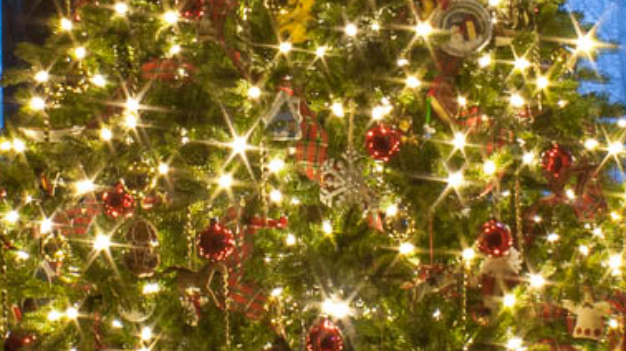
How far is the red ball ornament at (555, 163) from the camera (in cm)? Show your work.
Edges: (556, 144), (556, 187)
Actual size ≈ 7.6 cm
Size in pixels = 187 - 144 = 43 px
Focal length ≈ 1620 px
Distance from the camera = focal length * actual size / size in pixels = 1620 * 7.6 / 43 = 286.3 cm
